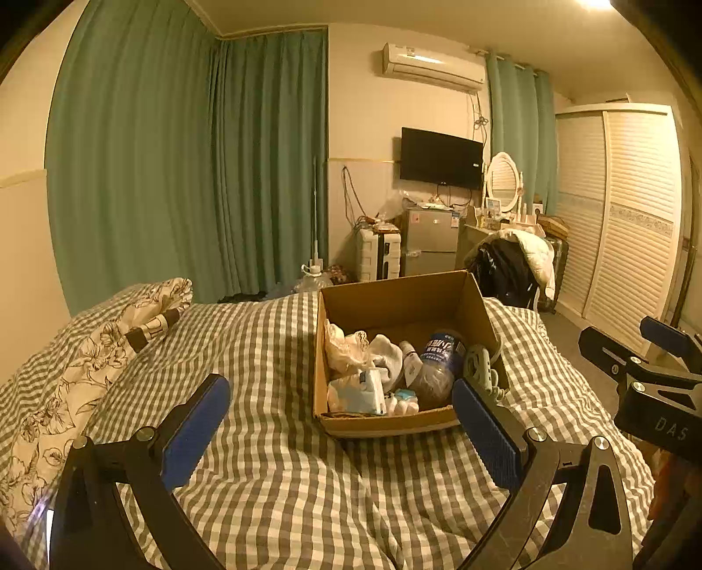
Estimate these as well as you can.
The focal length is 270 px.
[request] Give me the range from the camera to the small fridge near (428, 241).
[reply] 1.75 m
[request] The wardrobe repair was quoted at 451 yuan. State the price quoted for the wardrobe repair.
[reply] 451 yuan
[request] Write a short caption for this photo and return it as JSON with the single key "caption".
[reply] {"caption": "A robot's grippers reach over a checkered bed toward a container of household items in a bedroom."}
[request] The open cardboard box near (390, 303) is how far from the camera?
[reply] 0.39 m
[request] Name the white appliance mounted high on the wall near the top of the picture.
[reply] An air conditioner
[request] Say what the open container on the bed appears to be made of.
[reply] It appears to be made of brown cardboard.
